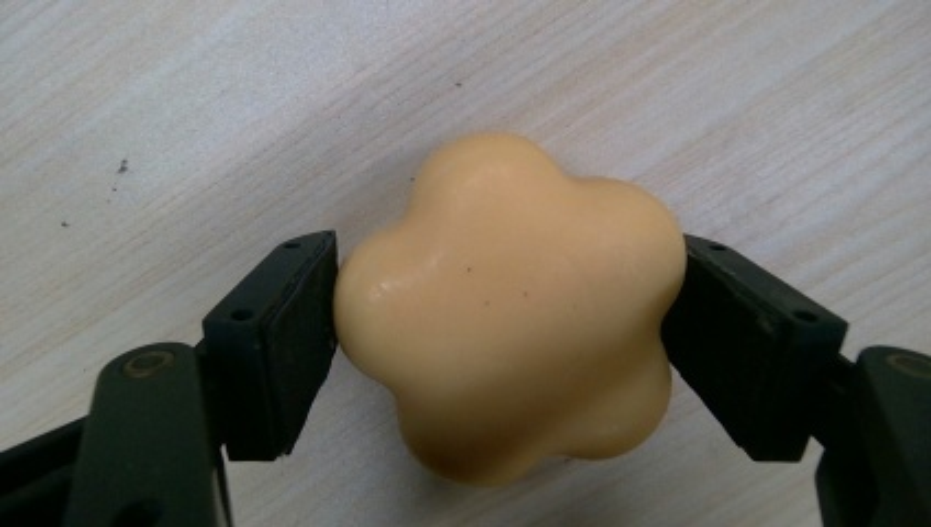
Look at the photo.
Q: How wide is the soap, for grasping purposes, in metres? Leave out the unit.
A: 0.055
Q: Distance of the soap from the lens, in metres? Leave out the unit.
A: 0.075
